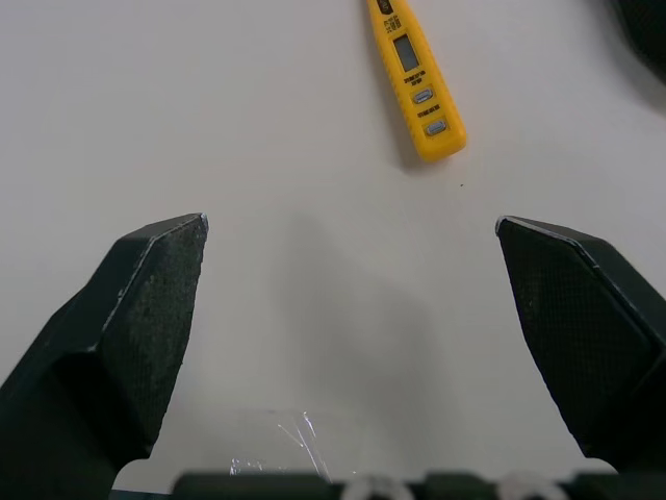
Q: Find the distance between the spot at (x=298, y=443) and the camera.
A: 12.4 centimetres
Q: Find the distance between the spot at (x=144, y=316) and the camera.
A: 6.5 centimetres
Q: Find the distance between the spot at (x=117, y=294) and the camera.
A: 5.9 centimetres
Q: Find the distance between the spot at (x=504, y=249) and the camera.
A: 9.6 centimetres
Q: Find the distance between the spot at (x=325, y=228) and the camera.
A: 14.9 centimetres
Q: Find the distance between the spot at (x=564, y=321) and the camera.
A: 7.2 centimetres
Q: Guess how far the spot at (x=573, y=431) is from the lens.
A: 7.0 centimetres
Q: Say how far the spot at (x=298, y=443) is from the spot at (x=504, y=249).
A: 8.3 centimetres
